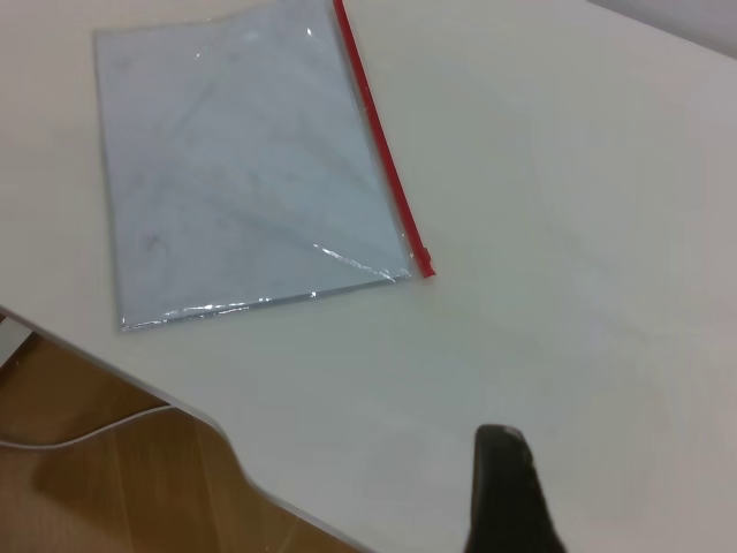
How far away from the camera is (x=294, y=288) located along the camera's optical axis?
20.81 inches

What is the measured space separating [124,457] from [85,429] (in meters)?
0.096

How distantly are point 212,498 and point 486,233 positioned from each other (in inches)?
35.09

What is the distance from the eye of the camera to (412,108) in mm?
635

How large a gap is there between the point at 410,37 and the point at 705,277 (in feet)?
1.138

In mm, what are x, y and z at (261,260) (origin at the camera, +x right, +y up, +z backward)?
(-77, 17, -539)

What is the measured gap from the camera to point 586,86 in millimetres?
665

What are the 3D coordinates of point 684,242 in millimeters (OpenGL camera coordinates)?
(264, 33, -579)

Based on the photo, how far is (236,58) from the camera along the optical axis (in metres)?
0.651

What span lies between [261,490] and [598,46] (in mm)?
531

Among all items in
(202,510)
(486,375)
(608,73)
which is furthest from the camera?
(202,510)

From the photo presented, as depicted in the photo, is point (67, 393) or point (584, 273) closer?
point (584, 273)

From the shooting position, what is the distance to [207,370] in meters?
0.490

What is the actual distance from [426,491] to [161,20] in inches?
19.56

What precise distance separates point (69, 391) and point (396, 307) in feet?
3.361

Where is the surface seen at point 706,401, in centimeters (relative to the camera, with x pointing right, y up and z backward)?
(24.6, -8.5, -50.6)

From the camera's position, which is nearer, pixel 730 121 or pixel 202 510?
pixel 730 121

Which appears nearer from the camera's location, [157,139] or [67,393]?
[157,139]

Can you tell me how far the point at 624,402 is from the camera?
0.501 m

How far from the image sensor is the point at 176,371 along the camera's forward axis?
0.488 meters

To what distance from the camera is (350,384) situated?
0.492 metres

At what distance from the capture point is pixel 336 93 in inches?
25.07

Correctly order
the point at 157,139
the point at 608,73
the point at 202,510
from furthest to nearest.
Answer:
the point at 202,510, the point at 608,73, the point at 157,139
